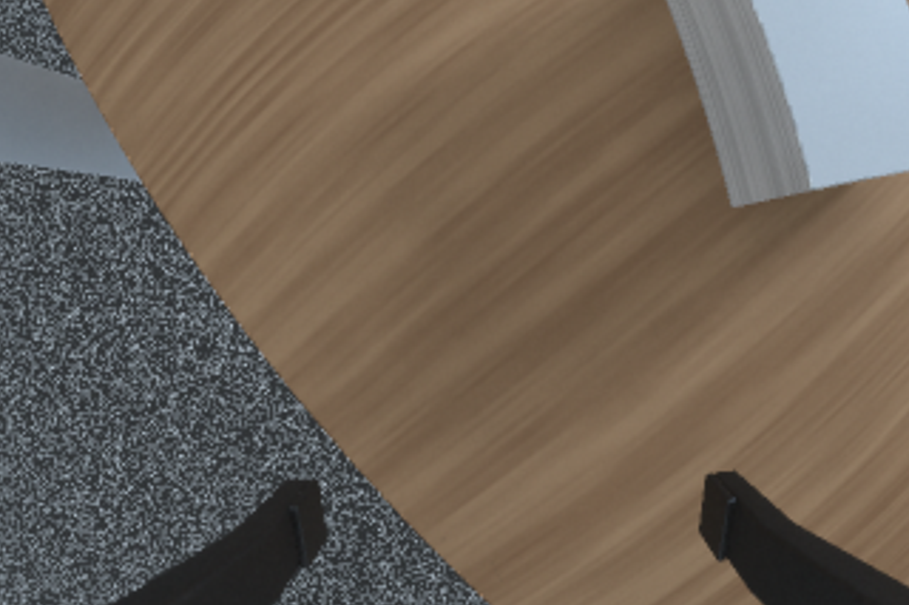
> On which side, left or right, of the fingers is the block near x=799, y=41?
Right.
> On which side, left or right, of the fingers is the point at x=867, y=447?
Right.
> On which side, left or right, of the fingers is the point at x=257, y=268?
Left.
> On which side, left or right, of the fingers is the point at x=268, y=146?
Left.
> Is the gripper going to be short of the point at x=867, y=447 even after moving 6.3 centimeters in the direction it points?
No.
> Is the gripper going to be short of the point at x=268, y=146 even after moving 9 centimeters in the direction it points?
No.
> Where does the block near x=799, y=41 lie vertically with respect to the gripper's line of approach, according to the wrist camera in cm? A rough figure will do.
Up 12 centimeters.
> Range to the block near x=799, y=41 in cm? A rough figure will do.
10 centimeters.
